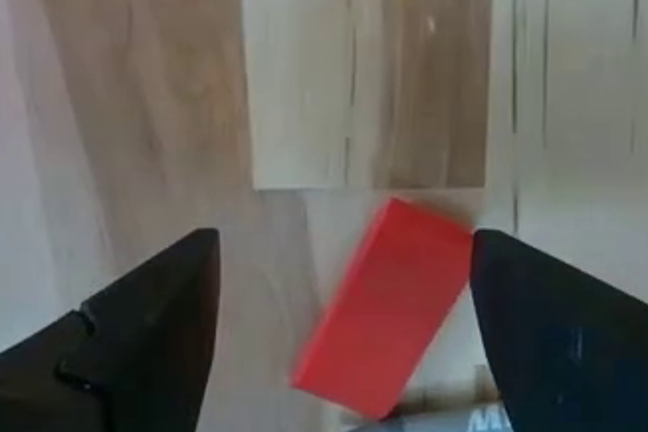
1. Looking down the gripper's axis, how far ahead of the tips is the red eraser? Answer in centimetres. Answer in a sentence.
The red eraser is 1.2 cm ahead.
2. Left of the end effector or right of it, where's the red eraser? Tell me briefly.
Going by the photo, right.
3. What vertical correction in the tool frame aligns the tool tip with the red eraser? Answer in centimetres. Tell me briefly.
About 1.0 cm down.
